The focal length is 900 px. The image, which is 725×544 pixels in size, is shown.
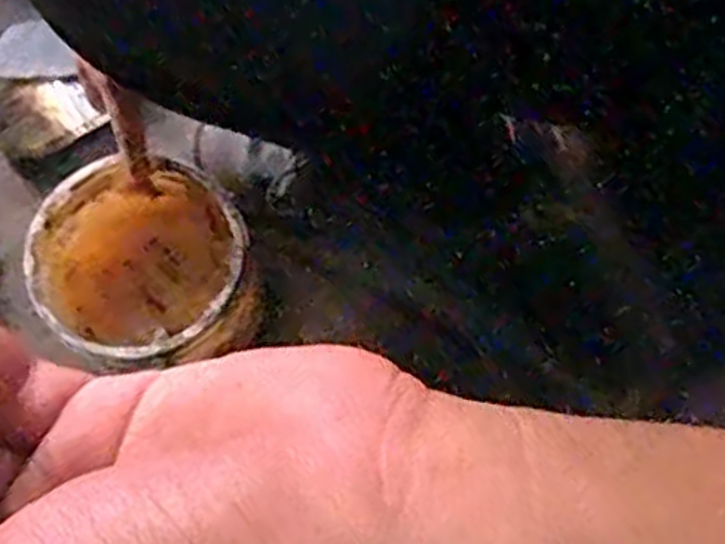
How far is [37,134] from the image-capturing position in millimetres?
768

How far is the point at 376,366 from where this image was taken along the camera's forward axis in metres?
0.167

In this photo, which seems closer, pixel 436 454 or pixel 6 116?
pixel 436 454

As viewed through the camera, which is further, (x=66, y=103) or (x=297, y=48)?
(x=66, y=103)

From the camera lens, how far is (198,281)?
74.2cm

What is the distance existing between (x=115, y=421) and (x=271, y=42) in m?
0.239

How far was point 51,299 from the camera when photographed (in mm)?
694

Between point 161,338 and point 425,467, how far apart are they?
48.3cm

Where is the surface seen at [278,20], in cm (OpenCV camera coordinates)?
(-3.6, -10.7, 38.3)

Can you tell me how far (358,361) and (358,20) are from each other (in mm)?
252

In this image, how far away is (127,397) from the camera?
0.612 ft

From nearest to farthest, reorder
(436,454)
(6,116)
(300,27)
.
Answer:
(436,454)
(300,27)
(6,116)

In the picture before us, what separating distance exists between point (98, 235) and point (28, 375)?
1.776 feet

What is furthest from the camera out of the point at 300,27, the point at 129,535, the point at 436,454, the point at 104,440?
the point at 300,27

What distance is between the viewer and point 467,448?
154 mm

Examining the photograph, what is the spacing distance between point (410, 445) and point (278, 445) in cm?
2.2

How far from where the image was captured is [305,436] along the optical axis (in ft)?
0.490

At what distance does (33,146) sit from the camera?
0.764 metres

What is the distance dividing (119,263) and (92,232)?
1.32 inches

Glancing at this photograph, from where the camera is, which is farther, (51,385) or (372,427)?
(51,385)

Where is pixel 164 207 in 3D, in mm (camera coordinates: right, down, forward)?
(-156, -51, 707)

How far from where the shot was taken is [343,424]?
153 mm

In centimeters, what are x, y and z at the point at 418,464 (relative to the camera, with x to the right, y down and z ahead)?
(0.9, 3.2, 14.9)
